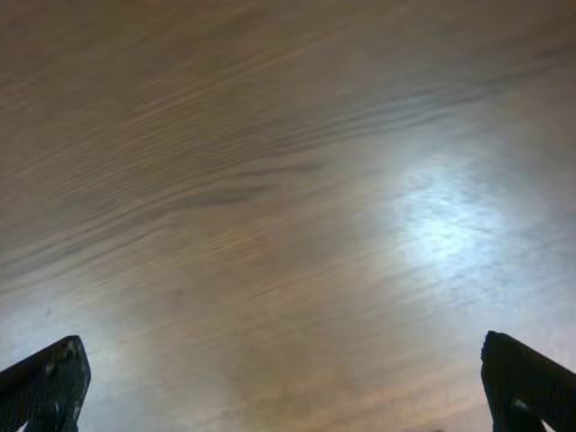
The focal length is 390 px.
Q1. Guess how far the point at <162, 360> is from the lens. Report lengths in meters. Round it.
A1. 0.30 meters

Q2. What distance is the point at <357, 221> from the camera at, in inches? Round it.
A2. 10 inches

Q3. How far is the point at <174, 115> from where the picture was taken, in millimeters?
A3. 211 millimeters

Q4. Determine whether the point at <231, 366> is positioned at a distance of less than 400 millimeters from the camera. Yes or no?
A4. yes

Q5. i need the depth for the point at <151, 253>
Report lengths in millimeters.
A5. 252 millimeters

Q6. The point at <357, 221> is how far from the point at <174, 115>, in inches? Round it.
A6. 5 inches

